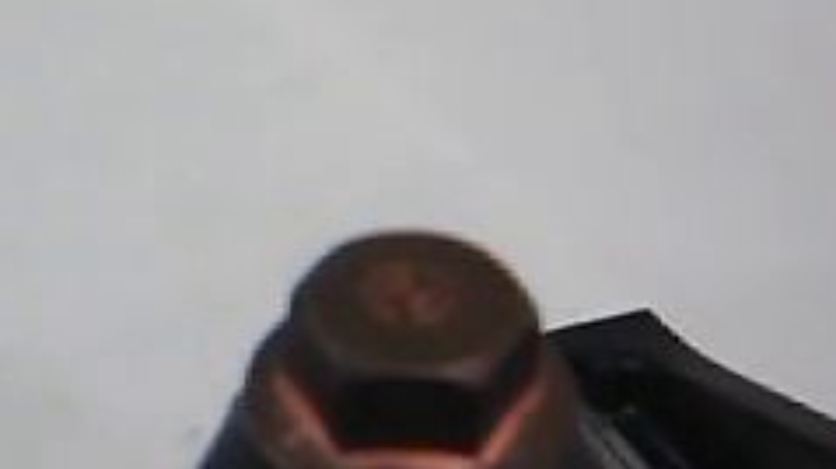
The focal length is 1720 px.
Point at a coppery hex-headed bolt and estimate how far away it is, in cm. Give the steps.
Location: (404, 393)
Endpoints: (290, 305), (553, 466)
Size in pixels = √((553 − 290)² + (466 − 305)²) = 308 px
Real size ≈ 1.8 cm
Depth = focal length × real size / size in pixels = 1720 × 1.8 / 308 = 10.1 cm
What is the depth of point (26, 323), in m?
0.53
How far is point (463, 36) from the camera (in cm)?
80.4
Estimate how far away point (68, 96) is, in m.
0.67
